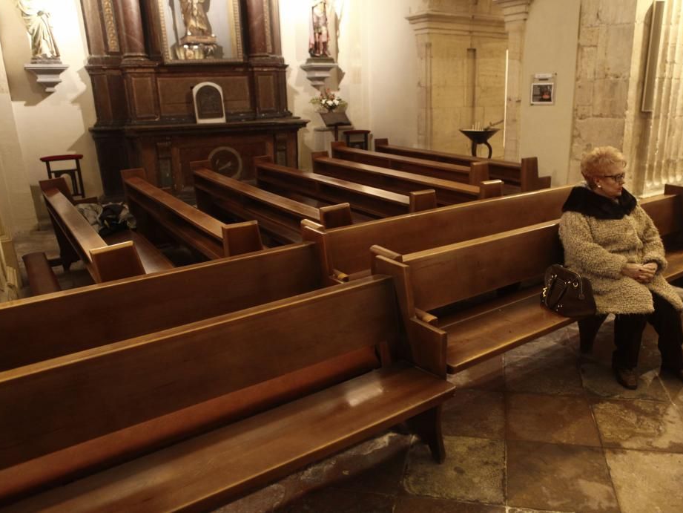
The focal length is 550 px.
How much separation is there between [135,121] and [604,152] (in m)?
6.44

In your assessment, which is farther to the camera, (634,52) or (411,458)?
(634,52)

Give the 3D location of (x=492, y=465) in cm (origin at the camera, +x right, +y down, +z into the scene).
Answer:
(61, 84, 220)

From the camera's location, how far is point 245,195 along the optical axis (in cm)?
490

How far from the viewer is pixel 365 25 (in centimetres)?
921

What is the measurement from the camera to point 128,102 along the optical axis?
7469 mm

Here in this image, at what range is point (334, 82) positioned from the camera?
9239mm

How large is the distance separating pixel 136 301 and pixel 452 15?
746cm

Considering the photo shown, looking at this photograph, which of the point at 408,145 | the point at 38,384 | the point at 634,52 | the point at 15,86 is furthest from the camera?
the point at 408,145

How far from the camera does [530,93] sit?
19.0 ft

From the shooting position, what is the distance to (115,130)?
24.3ft

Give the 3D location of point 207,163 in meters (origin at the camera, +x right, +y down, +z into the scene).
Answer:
(-1.50, -1.03, 6.13)

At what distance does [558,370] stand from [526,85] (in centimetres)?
390

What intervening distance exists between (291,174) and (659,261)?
3.67m

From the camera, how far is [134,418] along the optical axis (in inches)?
67.4

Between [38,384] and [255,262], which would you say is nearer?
[38,384]

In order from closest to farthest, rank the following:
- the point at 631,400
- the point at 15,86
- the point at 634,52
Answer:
the point at 631,400
the point at 634,52
the point at 15,86

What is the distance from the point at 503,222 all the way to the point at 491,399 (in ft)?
4.34

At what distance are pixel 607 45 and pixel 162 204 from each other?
13.9 ft

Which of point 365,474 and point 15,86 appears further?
point 15,86

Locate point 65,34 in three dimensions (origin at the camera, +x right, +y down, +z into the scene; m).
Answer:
(-3.60, -2.89, 7.22)

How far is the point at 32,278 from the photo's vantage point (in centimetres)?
348

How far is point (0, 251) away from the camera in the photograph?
12.5 feet
